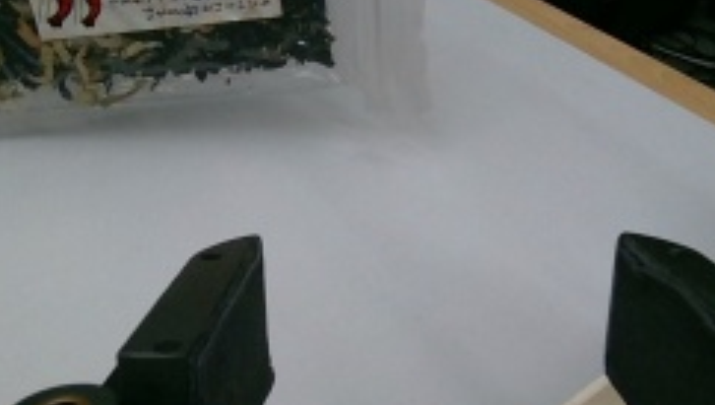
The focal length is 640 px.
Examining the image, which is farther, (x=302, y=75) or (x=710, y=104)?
(x=710, y=104)

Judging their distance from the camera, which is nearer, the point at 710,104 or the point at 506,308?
the point at 506,308

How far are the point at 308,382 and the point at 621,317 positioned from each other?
17.8 centimetres

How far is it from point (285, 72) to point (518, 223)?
0.163m

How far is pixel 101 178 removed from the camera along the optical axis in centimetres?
33.6

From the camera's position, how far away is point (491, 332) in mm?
273

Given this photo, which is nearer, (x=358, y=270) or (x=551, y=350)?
(x=551, y=350)

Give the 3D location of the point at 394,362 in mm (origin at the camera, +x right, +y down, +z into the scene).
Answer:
(15, 65, 260)

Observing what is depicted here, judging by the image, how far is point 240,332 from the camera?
0.272ft

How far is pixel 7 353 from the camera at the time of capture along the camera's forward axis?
10.10 inches

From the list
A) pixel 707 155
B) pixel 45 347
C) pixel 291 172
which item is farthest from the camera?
pixel 707 155

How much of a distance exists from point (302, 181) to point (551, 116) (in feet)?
0.540

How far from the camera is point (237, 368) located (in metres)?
0.082

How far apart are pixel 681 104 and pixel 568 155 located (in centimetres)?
10.7

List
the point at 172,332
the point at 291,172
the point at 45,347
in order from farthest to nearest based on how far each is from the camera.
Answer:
the point at 291,172 > the point at 45,347 > the point at 172,332

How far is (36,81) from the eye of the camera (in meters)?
0.357

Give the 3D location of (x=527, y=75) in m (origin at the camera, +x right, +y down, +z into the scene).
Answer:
(0.114, -0.085, 0.432)

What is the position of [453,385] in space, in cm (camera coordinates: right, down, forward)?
(3.9, 7.3, 25.2)

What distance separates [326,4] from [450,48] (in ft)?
0.397

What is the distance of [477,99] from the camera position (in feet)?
1.340

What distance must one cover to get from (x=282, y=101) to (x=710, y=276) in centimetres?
33.2

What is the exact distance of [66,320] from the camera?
0.884 ft

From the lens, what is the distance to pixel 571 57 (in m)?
0.452
